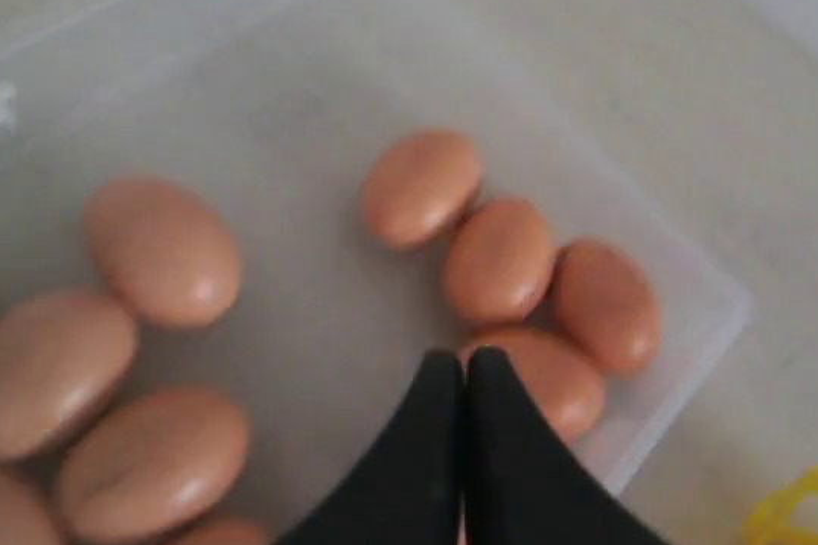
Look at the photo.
How long is the brown egg @ (163, 250)?
5.7 cm
